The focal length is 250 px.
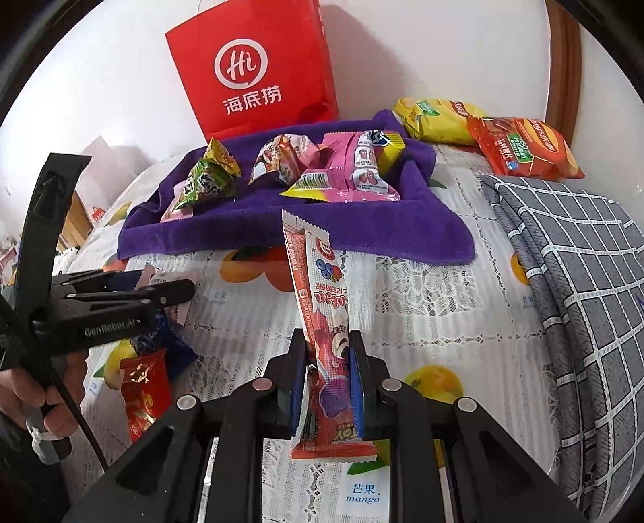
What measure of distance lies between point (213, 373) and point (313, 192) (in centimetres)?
16.3

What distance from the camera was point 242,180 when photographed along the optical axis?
0.289m

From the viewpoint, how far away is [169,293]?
0.522ft

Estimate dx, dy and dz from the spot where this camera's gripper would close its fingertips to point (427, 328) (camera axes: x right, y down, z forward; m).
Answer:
(0.062, -0.002, 0.017)

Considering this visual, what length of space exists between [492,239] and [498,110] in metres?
0.388

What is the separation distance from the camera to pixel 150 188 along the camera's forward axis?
1.241 feet

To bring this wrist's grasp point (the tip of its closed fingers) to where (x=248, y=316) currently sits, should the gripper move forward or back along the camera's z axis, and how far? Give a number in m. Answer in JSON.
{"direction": "forward", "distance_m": 0.042}

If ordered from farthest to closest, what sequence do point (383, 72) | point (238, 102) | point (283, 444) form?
point (383, 72) > point (238, 102) > point (283, 444)

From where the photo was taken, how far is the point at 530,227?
0.144 m

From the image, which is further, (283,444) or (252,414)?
(283,444)

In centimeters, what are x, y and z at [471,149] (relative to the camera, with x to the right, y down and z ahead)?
(21.9, -18.9, 29.4)

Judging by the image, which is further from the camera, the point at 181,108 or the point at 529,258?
the point at 181,108

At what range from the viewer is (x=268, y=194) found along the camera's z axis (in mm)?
256

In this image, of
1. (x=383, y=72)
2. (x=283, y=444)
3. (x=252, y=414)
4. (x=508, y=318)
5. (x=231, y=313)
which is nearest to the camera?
(x=252, y=414)

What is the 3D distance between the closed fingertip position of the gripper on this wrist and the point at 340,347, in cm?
2.8

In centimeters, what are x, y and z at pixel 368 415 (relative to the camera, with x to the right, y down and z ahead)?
(1.2, 4.3, 6.5)

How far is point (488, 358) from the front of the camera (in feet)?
0.409

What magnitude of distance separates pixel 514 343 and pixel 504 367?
1.9cm

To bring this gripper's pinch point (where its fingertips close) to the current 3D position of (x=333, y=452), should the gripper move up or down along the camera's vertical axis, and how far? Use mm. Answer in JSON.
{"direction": "down", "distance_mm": 35}

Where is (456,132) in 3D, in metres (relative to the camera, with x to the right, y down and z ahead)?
(0.186, -0.205, 0.279)

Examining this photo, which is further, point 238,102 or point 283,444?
point 238,102

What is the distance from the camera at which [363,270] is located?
0.586ft

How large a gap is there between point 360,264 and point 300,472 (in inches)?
5.69

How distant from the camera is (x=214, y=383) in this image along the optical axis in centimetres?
14.2

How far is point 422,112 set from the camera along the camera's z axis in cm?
26.9

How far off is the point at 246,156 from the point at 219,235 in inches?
7.67

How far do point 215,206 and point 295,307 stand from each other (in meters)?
0.174
